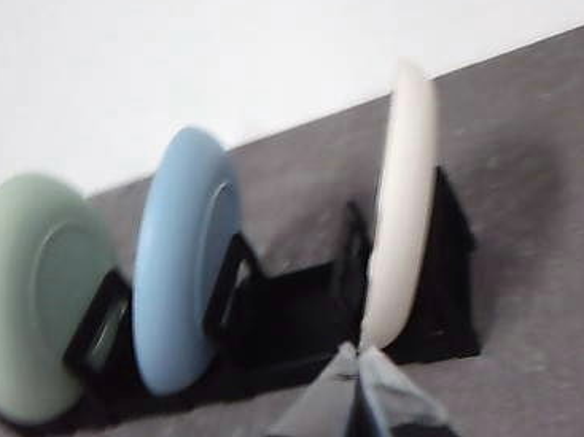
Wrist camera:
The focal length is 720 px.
Question: Of the spot at pixel (196, 113) and the spot at pixel (118, 417), which is a longer way from the camera?
Answer: spot at pixel (196, 113)

Question: How much distance separates the camera from the rack seen at (301, 313) in centimetres? Number only.
Answer: 58

Question: Distance, the rack seen at (301, 313) to the spot at pixel (150, 428) in centimetres? Number only.
Answer: 15

Question: How far is the spot at pixel (355, 48) from me, looking through this camera in centimetres? Number only.
Answer: 79

Question: Is the gap between the camera and the spot at pixel (342, 8) smaller than 32cm? True or false?
Answer: false

Question: closer to camera: the spot at pixel (465, 367) or the spot at pixel (225, 118)?
Answer: spot at pixel (465, 367)

Question: how far between the spot at pixel (465, 367) and the spot at pixel (196, 113)
Answer in centimetres. Number only.
Answer: 53

